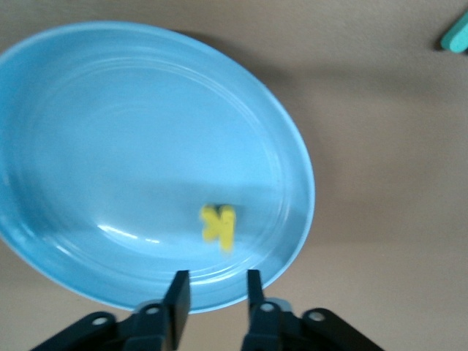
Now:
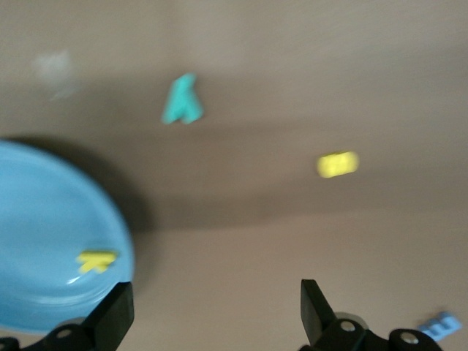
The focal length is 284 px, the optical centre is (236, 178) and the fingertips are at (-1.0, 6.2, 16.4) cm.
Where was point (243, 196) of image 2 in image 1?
out of view
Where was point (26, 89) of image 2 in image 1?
out of view
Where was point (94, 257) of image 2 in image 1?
[217, 219]
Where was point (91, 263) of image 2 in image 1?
[214, 229]
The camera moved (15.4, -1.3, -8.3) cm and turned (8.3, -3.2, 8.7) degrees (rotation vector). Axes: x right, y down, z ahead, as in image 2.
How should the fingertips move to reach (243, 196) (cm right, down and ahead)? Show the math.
Match in image 1: out of view, so can't triangulate
Depth by eye ~ 25.0 cm
Right of the camera = (x - centre x) * depth / focal length = (243 - 236) * 25.0 / 284 = 0.6 cm
Down from the camera = (y - centre y) * depth / focal length = (196 - 178) * 25.0 / 284 = 1.6 cm
From the fingertips = (right, down, depth) - fingertips = (0.6, 1.6, 25.0) - (-1.0, 6.2, 16.4) = (1.6, -4.6, 8.6) cm
Is that point where the fingertips would close? no
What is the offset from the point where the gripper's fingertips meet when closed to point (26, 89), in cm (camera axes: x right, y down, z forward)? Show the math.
Match in image 1: out of view, so can't triangulate
Depth by eye ~ 21.7 cm
Right of the camera ~ -16.2 cm
Down from the camera ~ -6.9 cm
From the fingertips = (right, down, depth) - fingertips = (-16.2, -6.9, 21.7) - (-1.0, 6.2, 16.4) = (-15.2, -13.1, 5.3) cm
Is that point where the fingertips would close? no
